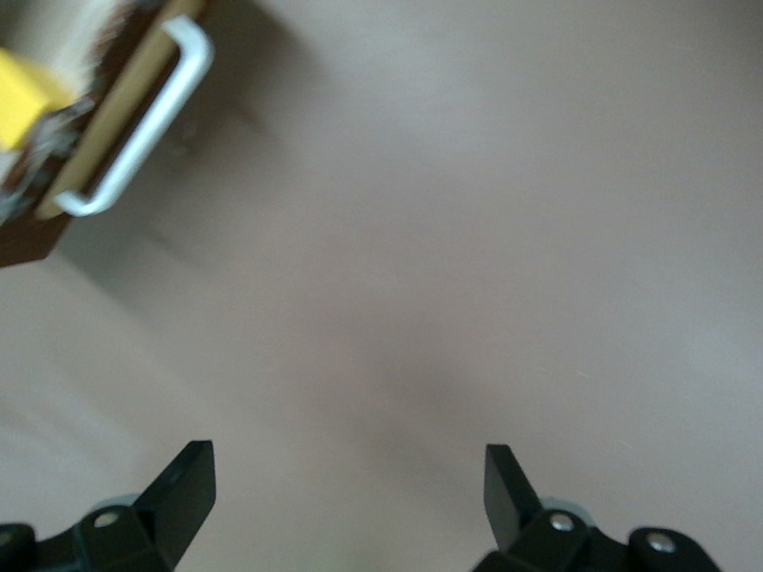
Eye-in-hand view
Operator: whats the distance to the yellow block from the gripper fingers
Robot: 0.35 m
